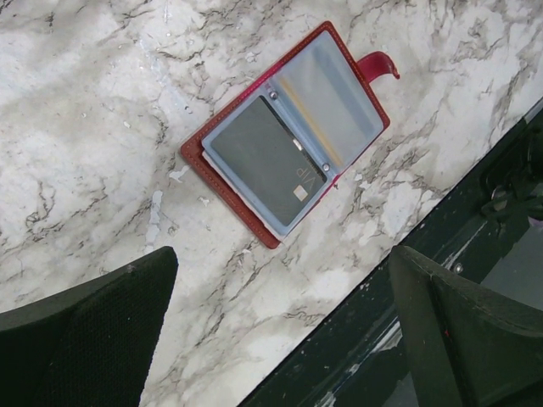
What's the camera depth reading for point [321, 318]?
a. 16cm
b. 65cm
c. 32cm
c. 32cm
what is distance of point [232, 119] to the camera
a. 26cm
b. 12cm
a. 26cm
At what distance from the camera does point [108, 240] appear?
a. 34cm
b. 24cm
b. 24cm
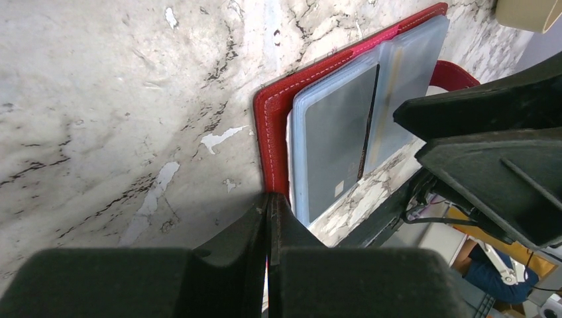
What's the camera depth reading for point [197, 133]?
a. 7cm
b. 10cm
b. 10cm
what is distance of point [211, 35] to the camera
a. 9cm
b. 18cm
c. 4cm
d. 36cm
a. 9cm
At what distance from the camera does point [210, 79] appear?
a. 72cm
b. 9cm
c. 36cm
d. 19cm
b. 9cm
